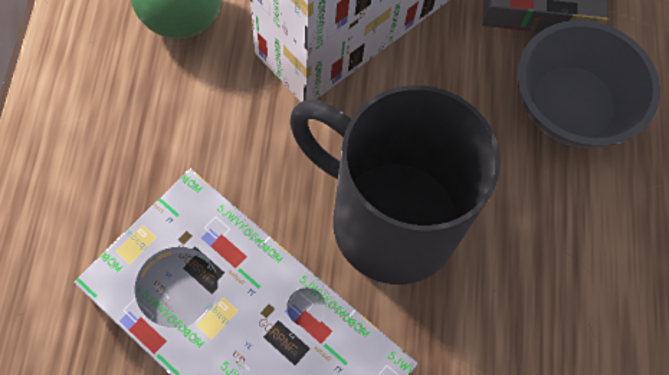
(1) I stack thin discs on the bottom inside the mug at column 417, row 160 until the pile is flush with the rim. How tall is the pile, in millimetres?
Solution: 92
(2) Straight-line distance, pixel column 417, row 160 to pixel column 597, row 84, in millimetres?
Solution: 132
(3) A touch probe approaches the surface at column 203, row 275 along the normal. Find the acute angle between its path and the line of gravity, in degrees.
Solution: 1
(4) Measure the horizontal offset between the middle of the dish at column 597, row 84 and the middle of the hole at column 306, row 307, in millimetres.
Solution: 214
